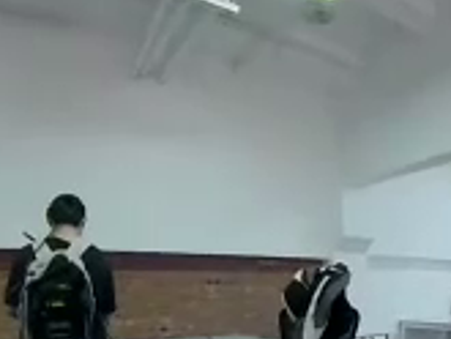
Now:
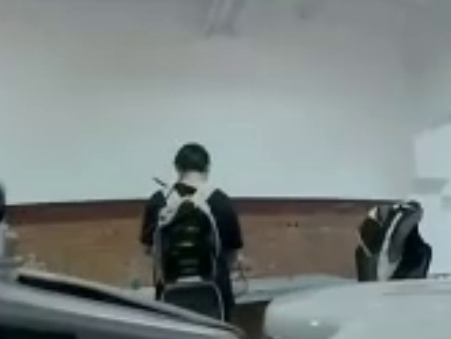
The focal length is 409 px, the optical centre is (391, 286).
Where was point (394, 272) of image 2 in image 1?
[320, 337]
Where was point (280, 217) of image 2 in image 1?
[199, 274]
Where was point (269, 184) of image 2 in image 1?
[188, 239]
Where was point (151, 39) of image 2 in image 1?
[76, 79]
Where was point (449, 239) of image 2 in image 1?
[375, 298]
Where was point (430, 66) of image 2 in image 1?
[360, 126]
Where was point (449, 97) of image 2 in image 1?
[378, 157]
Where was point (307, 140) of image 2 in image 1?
[232, 195]
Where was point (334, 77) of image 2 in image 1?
[264, 132]
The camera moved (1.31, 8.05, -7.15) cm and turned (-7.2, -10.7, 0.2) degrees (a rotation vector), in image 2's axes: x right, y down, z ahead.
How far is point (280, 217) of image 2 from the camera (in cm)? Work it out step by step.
Match in image 1: (199, 274)
Lens distortion: too large to triangulate
Depth ≈ 311.4 cm
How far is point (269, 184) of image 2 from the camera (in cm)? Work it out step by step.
Match in image 1: (188, 239)
Lens distortion: too large to triangulate
Depth ≈ 296.7 cm
